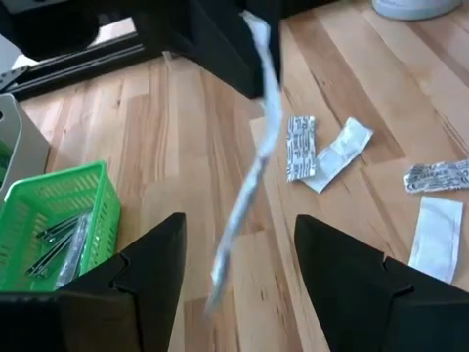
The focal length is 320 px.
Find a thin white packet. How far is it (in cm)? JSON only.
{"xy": [345, 148], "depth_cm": 30.9}
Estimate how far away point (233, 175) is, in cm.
33.2
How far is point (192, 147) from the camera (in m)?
0.373
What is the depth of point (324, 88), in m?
0.371
